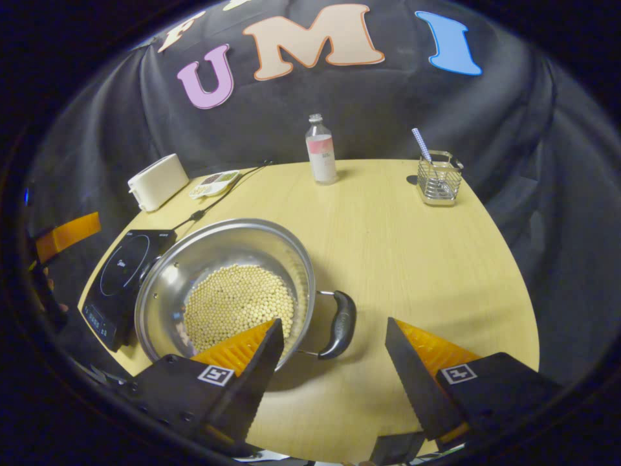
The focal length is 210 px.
**What distance is the bench at x=412, y=259 from the camera at?**
approx. 29.4cm

**What distance is the pot at x=224, y=294 from the camera at?**
approx. 29.5cm

**What distance is the spot at pixel x=271, y=244 from the camera at?**
approx. 29.0cm

**What distance is the spot at pixel x=217, y=346 from the camera at?**
approx. 9.7cm

**What distance is the spot at pixel x=204, y=342 from the camera at?**
approx. 23.0cm

